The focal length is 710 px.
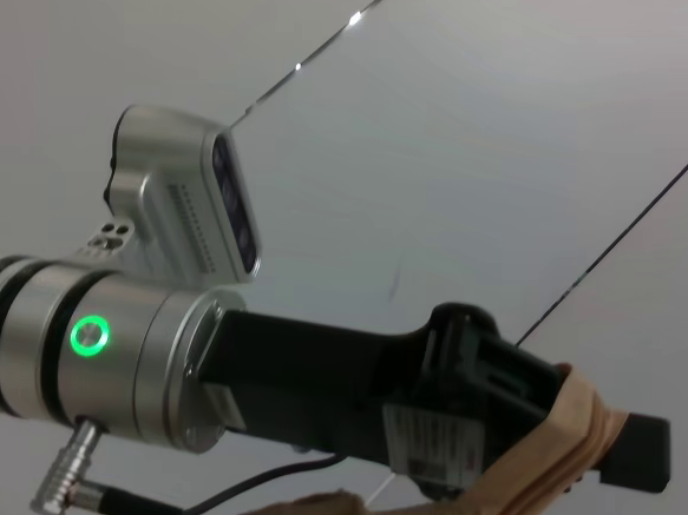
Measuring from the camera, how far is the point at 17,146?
2.027 ft

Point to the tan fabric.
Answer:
(503,501)

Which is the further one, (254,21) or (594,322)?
(594,322)

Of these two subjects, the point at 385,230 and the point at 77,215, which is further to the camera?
the point at 385,230

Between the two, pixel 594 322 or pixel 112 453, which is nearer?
pixel 112 453

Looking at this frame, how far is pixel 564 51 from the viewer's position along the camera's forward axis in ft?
2.638

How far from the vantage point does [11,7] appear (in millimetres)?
607

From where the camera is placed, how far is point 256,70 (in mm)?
682

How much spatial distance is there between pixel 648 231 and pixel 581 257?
0.086 metres

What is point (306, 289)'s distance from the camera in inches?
28.51

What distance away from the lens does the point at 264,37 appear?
2.236 ft

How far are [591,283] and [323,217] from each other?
1.113ft

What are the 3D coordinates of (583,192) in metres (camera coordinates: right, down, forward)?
(0.281, -0.076, 0.838)

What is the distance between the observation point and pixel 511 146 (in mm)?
795

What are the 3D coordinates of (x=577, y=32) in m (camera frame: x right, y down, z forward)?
(0.262, -0.253, 0.807)

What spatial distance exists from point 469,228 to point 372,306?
14.2cm

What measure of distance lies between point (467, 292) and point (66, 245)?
1.366 feet

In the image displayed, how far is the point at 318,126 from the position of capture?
27.94 inches
